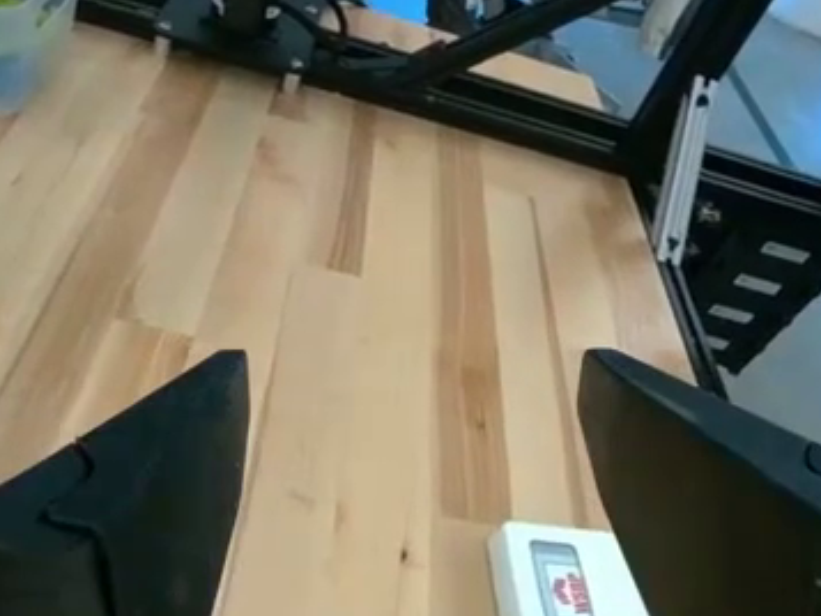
Operator: Please tell me how far I should go up or down in the gripper frame to center on the label at pixel x=555, y=557. Answer in centimeters.
Robot: down by 19.1 centimetres
Operator: What's the sideways correction so the jaws line up with the label at pixel x=555, y=557, in centimeters?
Robot: right by 7.9 centimetres
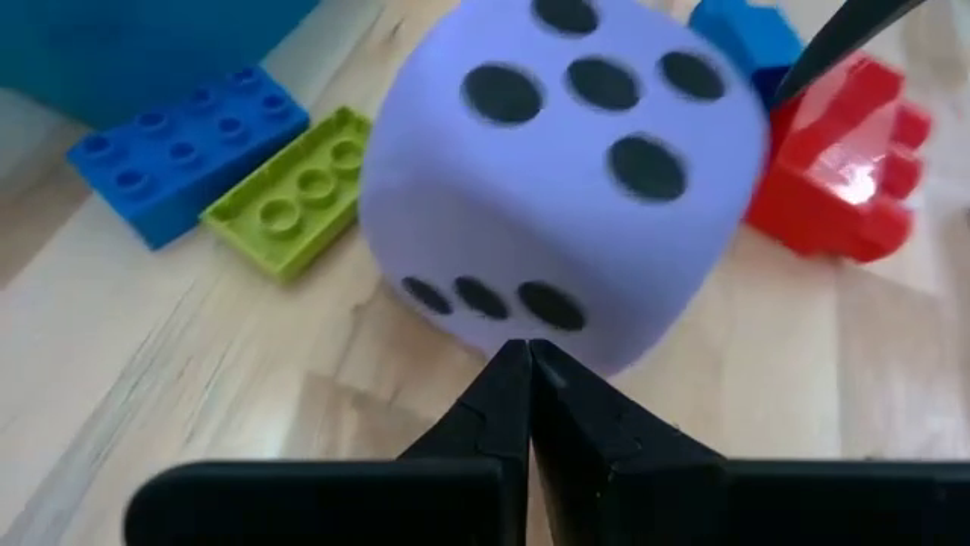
Operator: Please tell me how far I should go up or down in the gripper frame to center on the small green brick at pixel x=284, y=213. Answer in centimeters.
Robot: up by 2.1 centimetres
Operator: What's the sideways correction so the jaws line up with the purple soft die at pixel x=564, y=160, in centimeters?
Robot: right by 0.5 centimetres
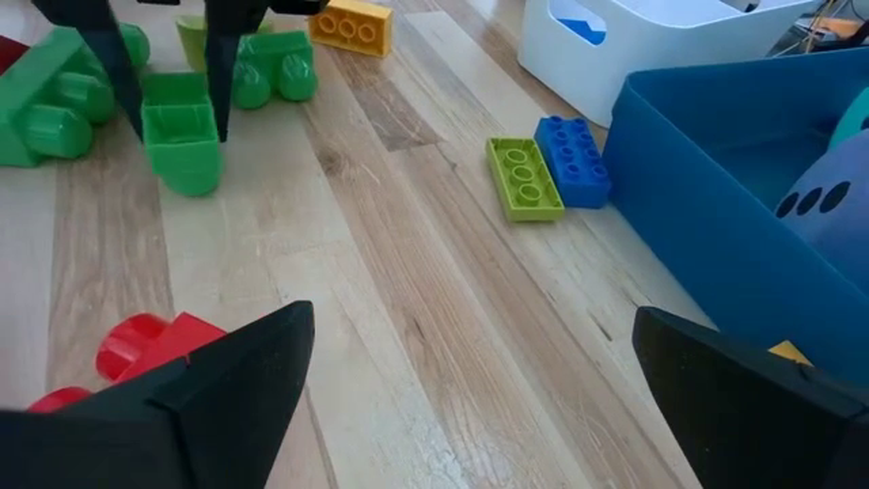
Operator: Please tell me how far I should go up or down in the gripper frame to center on the yellow brick at pixel x=350, y=26. Answer in centimeters.
Robot: up by 9.6 centimetres
Operator: What's the sideways correction so the jaws line up with the small green brick at pixel x=520, y=174, in centimeters?
Robot: right by 4.2 centimetres
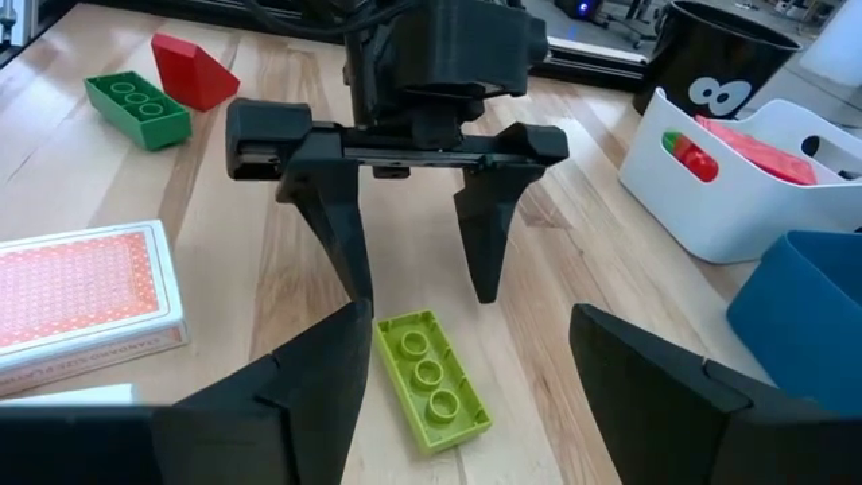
Operator: Please tell me how far I should go up or down in the gripper frame to center on the green brick at pixel x=154, y=120. Answer in centimeters.
Robot: up by 3.3 centimetres
Operator: What's the sideways correction so the jaws line up with the orange-backed card pack at pixel x=90, y=307, in centimeters?
Robot: left by 15.0 centimetres
